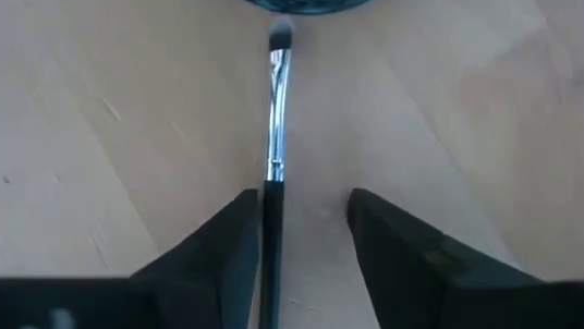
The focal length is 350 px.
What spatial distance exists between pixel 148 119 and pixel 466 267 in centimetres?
9.2

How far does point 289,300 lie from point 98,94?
0.283 ft

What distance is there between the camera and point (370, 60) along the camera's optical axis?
0.352 ft

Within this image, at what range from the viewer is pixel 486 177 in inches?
4.23

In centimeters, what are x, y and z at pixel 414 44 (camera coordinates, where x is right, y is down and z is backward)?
(3.7, -3.7, -10.8)

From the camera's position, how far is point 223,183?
0.106m

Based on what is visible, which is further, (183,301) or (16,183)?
(16,183)

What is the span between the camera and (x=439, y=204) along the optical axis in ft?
0.351

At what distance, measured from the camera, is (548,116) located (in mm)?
108

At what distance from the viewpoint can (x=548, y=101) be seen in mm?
108

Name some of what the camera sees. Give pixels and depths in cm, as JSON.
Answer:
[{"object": "thin black-handled brush", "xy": [277, 120], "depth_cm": 10.6}]

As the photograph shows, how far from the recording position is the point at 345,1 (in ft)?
0.342

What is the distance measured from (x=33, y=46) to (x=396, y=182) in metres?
0.122

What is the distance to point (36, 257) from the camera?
0.105 m

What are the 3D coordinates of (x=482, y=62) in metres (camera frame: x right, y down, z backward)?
(0.057, -0.031, -0.108)

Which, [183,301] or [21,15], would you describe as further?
[21,15]
